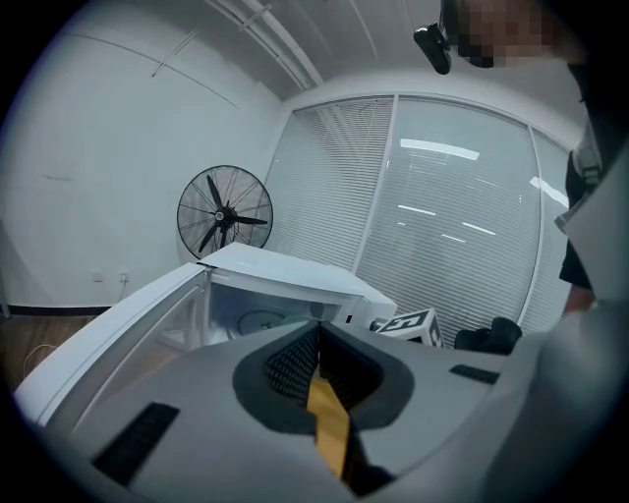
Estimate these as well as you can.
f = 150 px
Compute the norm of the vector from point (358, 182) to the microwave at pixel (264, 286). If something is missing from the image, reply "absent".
91.9 cm
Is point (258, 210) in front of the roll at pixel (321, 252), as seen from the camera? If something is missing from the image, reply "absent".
absent
